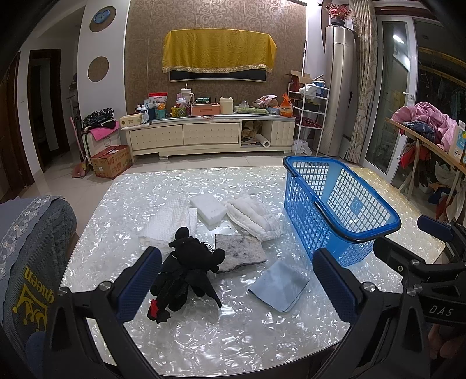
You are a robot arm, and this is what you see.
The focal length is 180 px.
**Let's figure out how wide the white sponge block is. Round it.**
6 centimetres

**From this vantage point, how far off is the light blue cloth located at (280, 284)? Round it.**
27 centimetres

**The TV cabinet vs the white sponge block, which is nearer the lens?**
The white sponge block

**Does the black plush toy or the white textured towel sit farther from the camera?**
The white textured towel

**Which has the larger distance to the camera, the pearly table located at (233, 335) or the white folded quilted cloth located at (253, 217)?**
The white folded quilted cloth

